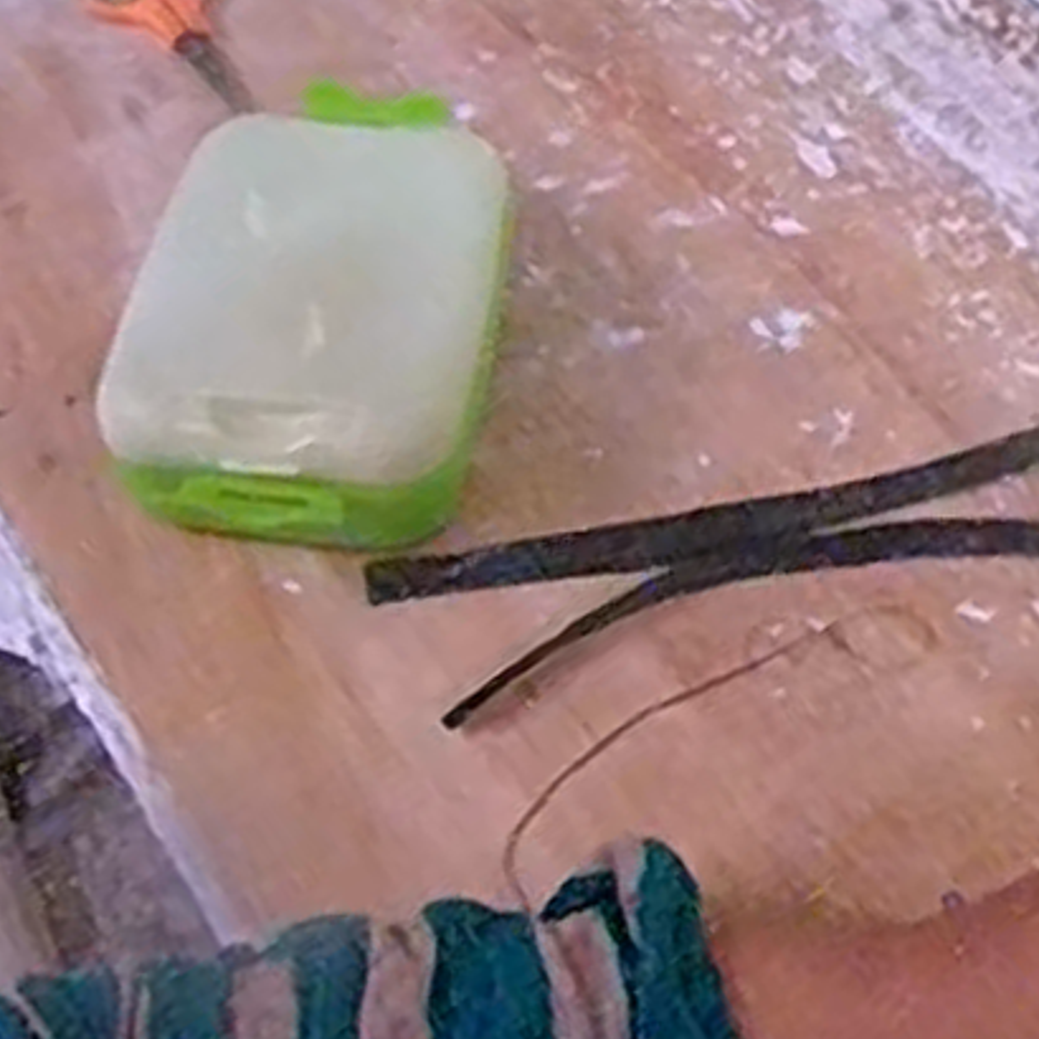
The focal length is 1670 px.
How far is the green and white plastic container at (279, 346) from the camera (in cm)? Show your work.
Edges: (318, 82), (314, 549)
Real size ≈ 16.1 cm
Apparent size = √((318 - 314)² + (549 - 82)²) = 467 px
Depth = focal length · real size / apparent size = 1670 · 16.1 / 467 = 57.6 cm
